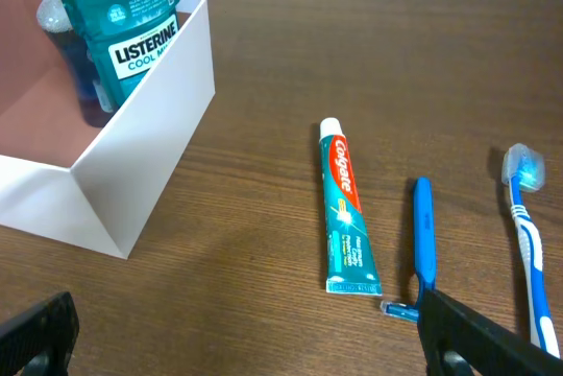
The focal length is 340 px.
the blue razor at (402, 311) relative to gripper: 0.09 meters to the right, then 0.08 meters down, then 0.08 meters forward
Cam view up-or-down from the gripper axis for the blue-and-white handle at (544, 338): Down
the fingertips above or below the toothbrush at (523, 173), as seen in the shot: Below
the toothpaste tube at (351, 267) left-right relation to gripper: Right
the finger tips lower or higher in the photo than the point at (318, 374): Higher
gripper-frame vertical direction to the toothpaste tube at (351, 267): Down
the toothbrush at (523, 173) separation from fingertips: 0.27 meters
